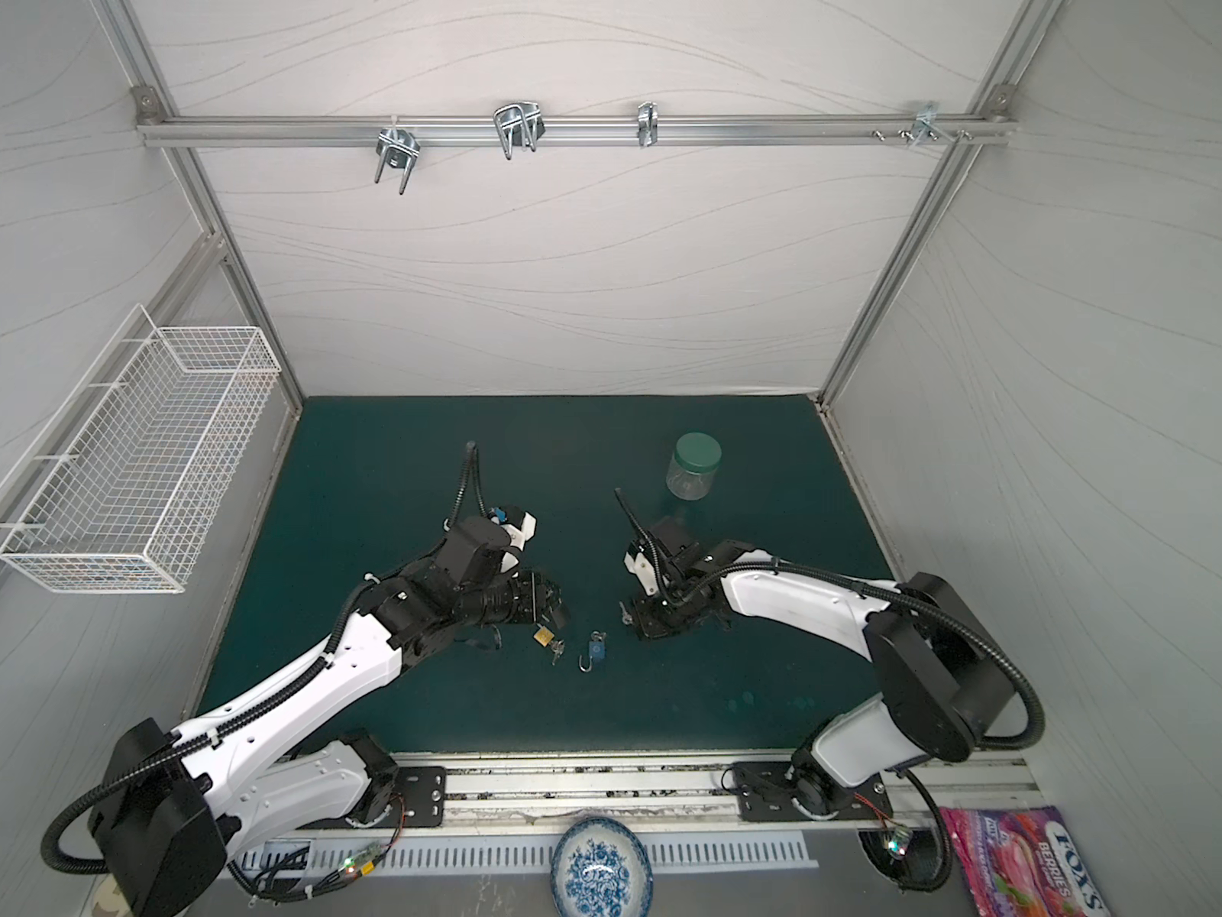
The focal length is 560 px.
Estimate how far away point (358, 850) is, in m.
0.709
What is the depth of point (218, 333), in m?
0.776
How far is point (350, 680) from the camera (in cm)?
49.2
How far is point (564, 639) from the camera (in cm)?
88.9
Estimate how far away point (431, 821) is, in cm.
73.1
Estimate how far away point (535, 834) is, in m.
0.728
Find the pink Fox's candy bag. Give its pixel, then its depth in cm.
(1019, 860), 69.3 cm
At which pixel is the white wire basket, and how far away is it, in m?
(127, 482), 0.699 m
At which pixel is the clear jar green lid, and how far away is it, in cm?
(697, 455), 101.1 cm
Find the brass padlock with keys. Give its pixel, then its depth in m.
(542, 635), 0.890 m
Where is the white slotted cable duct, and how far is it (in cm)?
(359, 853), 69.8 cm
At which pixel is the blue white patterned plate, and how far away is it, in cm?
(600, 866), 69.6 cm
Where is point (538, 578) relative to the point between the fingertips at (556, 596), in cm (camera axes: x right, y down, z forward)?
-2.4, -4.6, -9.2
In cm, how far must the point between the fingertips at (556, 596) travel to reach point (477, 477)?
20.6
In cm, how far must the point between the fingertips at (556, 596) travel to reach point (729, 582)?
24.3
